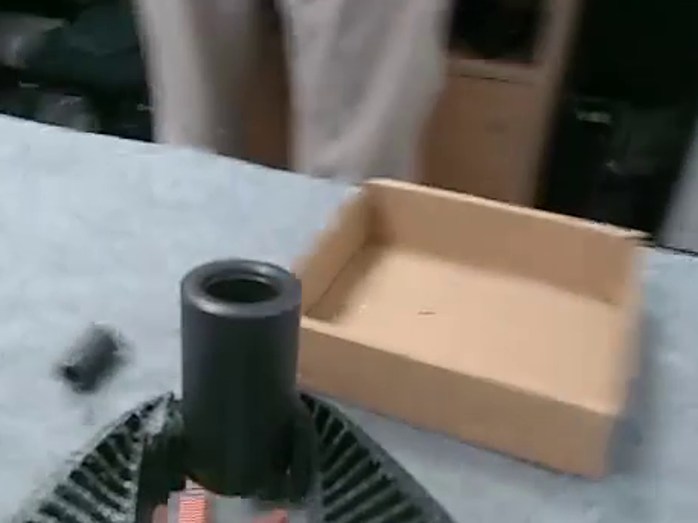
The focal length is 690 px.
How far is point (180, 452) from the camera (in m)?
0.122
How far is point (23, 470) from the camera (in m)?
0.290
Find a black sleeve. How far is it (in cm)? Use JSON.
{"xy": [241, 365], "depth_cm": 11.0}
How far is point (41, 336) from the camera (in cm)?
36.1
